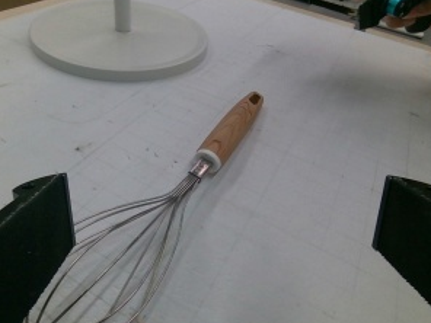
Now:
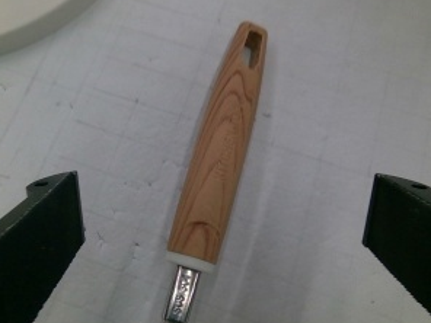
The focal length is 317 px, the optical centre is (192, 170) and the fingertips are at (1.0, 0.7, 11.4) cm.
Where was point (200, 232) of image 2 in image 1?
[216, 144]
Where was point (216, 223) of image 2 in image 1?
[225, 144]
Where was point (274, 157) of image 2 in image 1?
[259, 146]
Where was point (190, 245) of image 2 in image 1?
[210, 146]
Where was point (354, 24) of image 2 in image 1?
[310, 108]
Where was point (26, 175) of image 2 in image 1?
[122, 123]
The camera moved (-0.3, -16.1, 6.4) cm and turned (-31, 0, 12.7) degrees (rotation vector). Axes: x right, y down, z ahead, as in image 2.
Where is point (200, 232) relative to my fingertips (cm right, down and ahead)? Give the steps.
In image 1: (216, 144)
Lens distortion: small
Without the rotation = (216, 144) rotated by (31, 0, -12.7) degrees = (191, -62)
Parallax in y = -62 − 232 = -294 px
Pixels from centre = -62 − 170 = -232 px
Depth = (focal length × move down − pixels from centre × move ahead) / parallax = (317 × (-16.1) − (-232) × 6.4) / (-294) = (-5103.7 − (-1484.8)) / (-294) = -3618.9 / (-294) = 12.3 cm
Right of the camera = (x − centre x) × depth / focal length = (200 − 192) × 12.3 / 317 = 0.3 cm
Down from the camera = (y − centre y) × depth / focal length = (232 − 170) × 12.3 / 317 = 2.4 cm
Offset = (right, down, depth) − fingertips = (0.3, 2.4, 12.3) − (1.0, 0.7, 11.4) = (-0.7, 1.7, 0.9) cm
Is that point where the fingertips would close? no
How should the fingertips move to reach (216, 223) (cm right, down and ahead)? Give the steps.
In image 1: (225, 144)
Lens distortion: small
Without the rotation = (225, 144) rotated by (31, 0, -12.7) degrees = (202, -65)
Parallax in y = -65 − 223 = -288 px
Pixels from centre = -65 − 170 = -235 px
Depth = (focal length × move down − pixels from centre × move ahead) / parallax = (317 × (-16.1) − (-235) × 6.4) / (-288) = (-5103.7 − (-1504)) / (-288) = -3599.7 / (-288) = 12.5 cm
Right of the camera = (x − centre x) × depth / focal length = (216 − 192) × 12.5 / 317 = 0.9 cm
Down from the camera = (y − centre y) × depth / focal length = (223 − 170) × 12.5 / 317 = 2.1 cm
Offset = (right, down, depth) − fingertips = (0.9, 2.1, 12.5) − (1.0, 0.7, 11.4) = (-0.1, 1.4, 1.1) cm
Is that point where the fingertips would close? maybe
